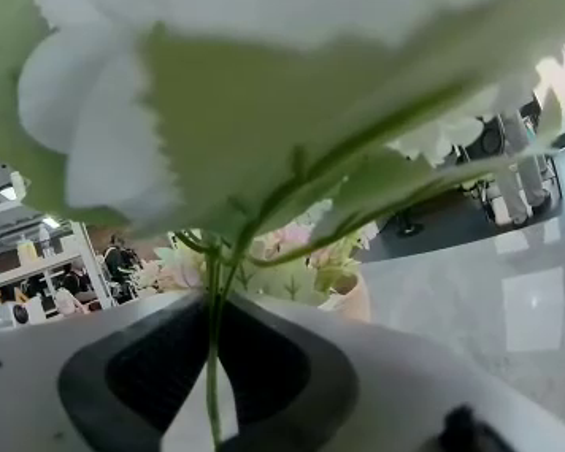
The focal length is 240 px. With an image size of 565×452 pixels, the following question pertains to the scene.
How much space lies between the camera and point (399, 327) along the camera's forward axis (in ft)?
1.323

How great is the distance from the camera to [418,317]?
1.310 ft

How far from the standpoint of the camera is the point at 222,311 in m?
0.102

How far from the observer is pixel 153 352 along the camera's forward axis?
2.68 inches
